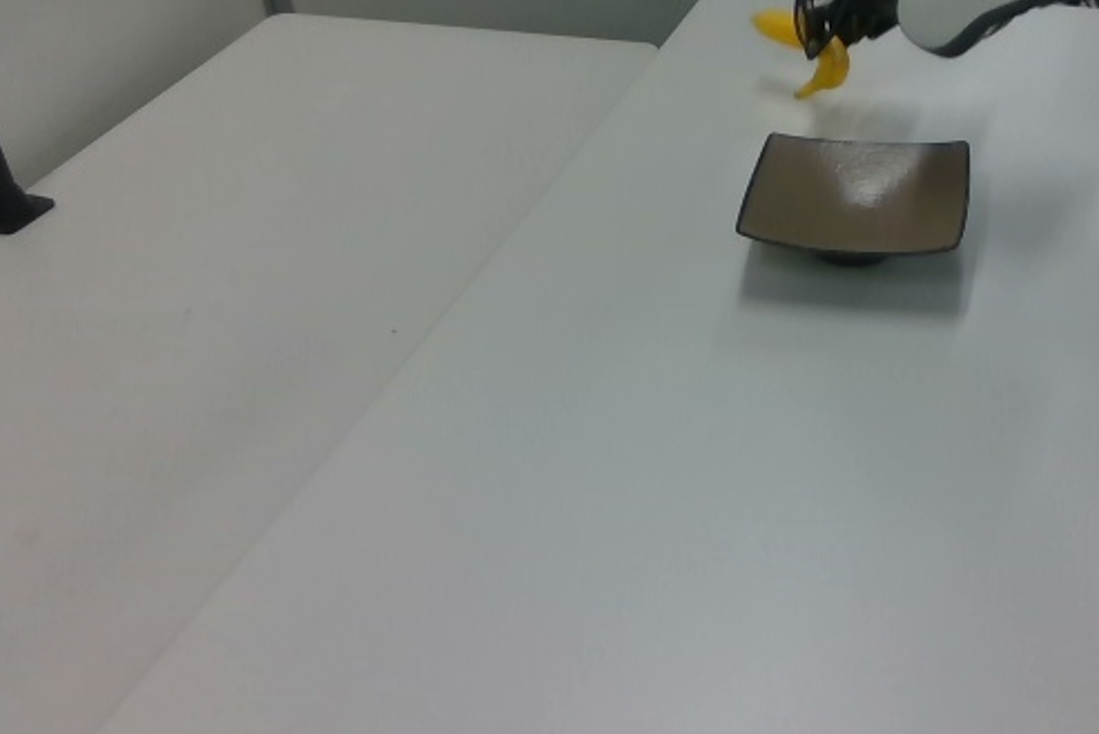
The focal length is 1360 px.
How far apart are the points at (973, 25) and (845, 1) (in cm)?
24.8
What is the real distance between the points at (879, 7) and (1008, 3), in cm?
25.1
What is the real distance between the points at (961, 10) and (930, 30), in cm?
3.7
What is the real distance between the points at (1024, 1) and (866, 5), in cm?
27.1
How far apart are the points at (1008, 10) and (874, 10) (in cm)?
25.3
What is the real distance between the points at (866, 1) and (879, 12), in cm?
2.1
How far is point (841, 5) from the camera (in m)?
1.46
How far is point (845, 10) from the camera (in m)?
1.47
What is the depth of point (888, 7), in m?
1.43
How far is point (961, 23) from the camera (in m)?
1.23
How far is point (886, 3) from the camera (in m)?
1.42
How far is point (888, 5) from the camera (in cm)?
142.5
